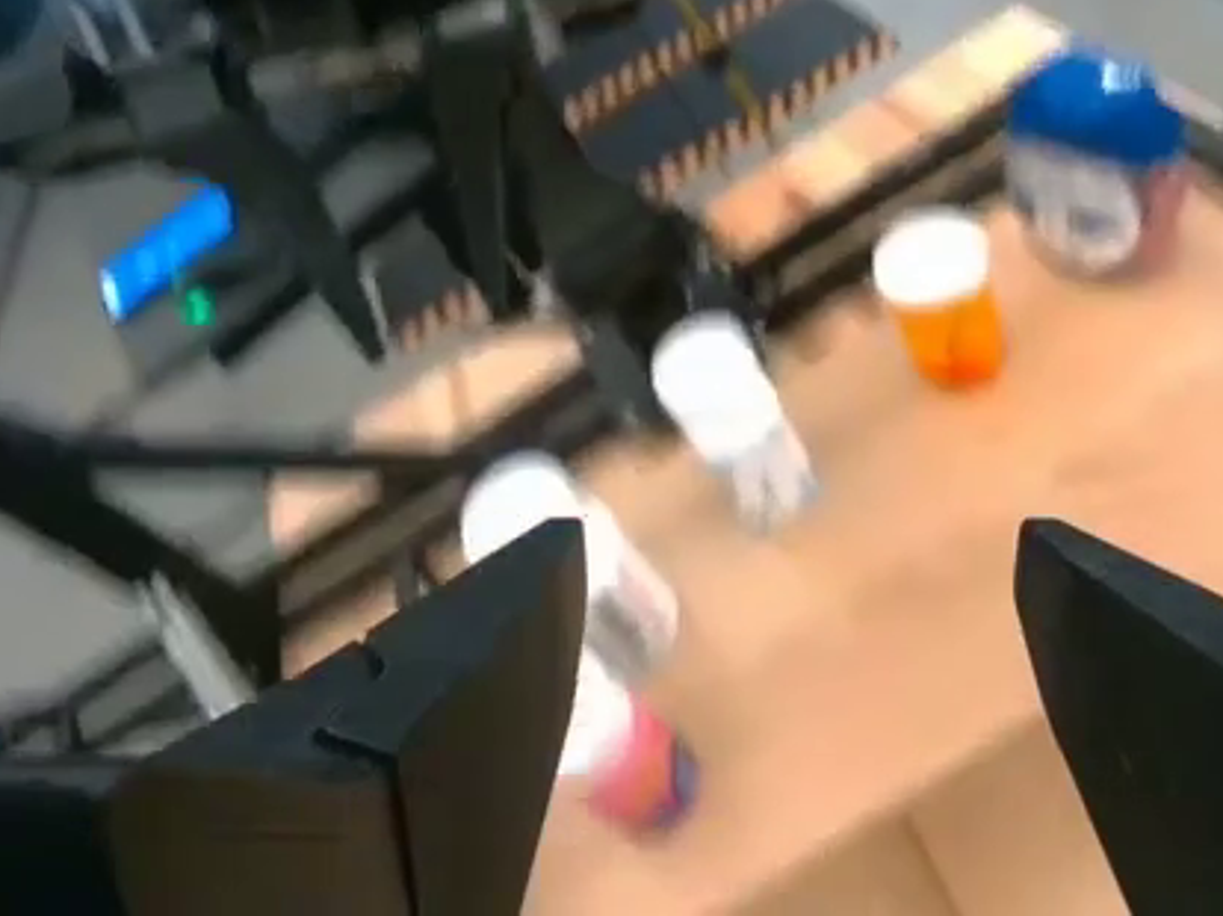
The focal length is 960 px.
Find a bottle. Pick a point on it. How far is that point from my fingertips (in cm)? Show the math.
Where the fingertips would meet: at (814, 555), depth ≈ 10.9 cm
Bottle: at (1094, 128), depth ≈ 36.5 cm
Ahead = object depth - fingertip depth = 36.5 - 10.9 = 25.6 cm
Right of the fingertips ≈ 13.2 cm
Down from the fingertips ≈ -12.0 cm
Distance = sqrt(ahead^2 + right^2 + down^2) = sqrt(25.6^2 + 13.2^2 + (-12.0)^2) = 31.2 cm
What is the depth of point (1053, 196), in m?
0.402
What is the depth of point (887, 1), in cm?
256.0
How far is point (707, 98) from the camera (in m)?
2.532
